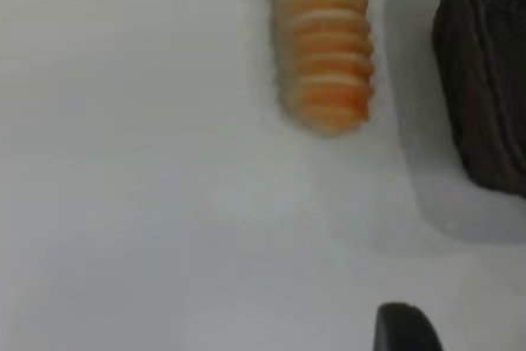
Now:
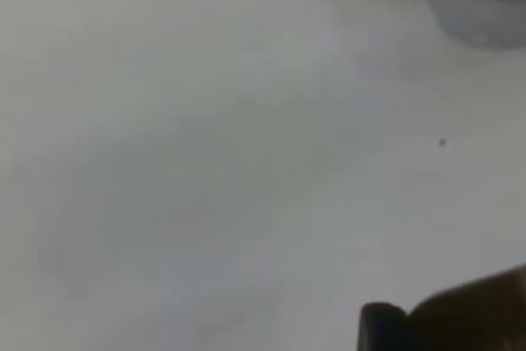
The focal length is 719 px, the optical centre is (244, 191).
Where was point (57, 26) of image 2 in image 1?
[34, 116]
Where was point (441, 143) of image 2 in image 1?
hidden
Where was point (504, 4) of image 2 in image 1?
[481, 195]
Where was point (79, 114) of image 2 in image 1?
[38, 219]
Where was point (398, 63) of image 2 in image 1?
[371, 233]
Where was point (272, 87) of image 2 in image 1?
[243, 232]
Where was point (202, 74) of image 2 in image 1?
[176, 202]
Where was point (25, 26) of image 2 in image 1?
[0, 108]
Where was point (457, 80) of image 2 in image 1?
[423, 264]
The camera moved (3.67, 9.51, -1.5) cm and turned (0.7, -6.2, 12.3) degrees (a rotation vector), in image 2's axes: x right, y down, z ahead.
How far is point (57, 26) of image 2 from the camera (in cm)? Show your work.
Same point in image 1: (34, 116)
Lens distortion: small
With the camera's turn undone = (34, 116) rotated by (-0.7, 6.2, -12.3) degrees = (106, 164)
Shift in y = 164 - 26 = 138 px
Pixels from centre = 164 - 191 = -27 px
Depth = (focal length * move down - pixels from centre * move ahead) / shift = (719 * 9.51 - (-27) * (-1.5)) / 138 = (6837.69 - 40.5) / 138 = 6797.19 / 138 = 49.3 cm
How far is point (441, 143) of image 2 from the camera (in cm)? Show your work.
Same point in image 1: hidden, so can't triangulate
Depth by eye ≈ 46.0 cm
